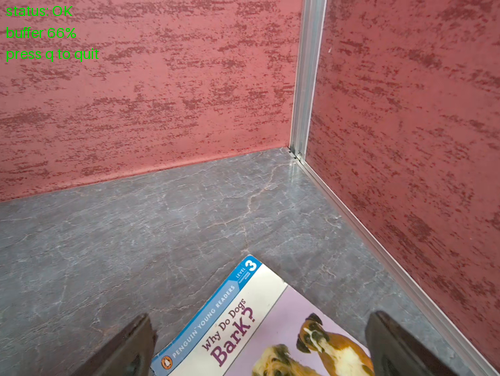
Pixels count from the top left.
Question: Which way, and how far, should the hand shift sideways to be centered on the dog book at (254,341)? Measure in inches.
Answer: Left: 0.2 inches

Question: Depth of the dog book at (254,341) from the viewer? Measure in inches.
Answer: 9.3 inches

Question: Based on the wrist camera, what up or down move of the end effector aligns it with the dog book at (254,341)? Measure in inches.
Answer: Down: 5.7 inches

